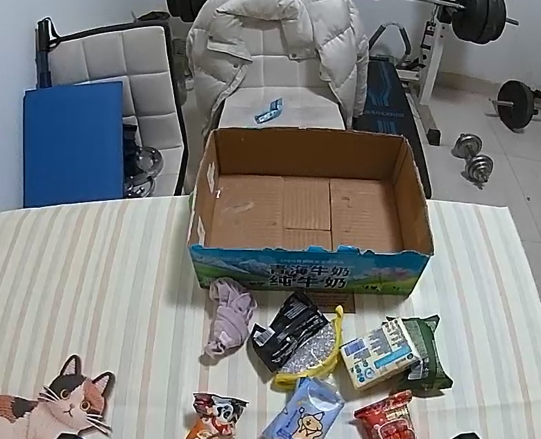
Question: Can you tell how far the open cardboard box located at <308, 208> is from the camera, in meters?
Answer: about 0.727 m

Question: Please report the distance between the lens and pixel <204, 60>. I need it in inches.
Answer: about 56.0 in

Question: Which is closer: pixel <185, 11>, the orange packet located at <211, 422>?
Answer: the orange packet located at <211, 422>

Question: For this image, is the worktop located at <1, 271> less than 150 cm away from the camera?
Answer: yes

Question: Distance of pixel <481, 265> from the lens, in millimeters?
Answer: about 668 mm

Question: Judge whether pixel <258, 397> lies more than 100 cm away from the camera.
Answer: no

